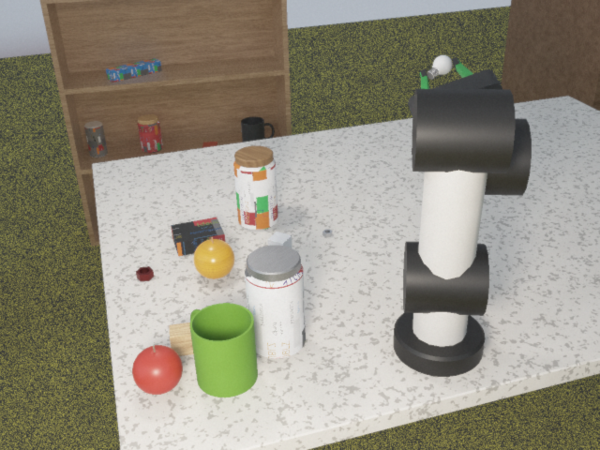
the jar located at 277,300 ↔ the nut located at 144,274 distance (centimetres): 33.1
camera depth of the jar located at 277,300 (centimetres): 92.0
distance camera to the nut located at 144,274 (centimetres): 115.5
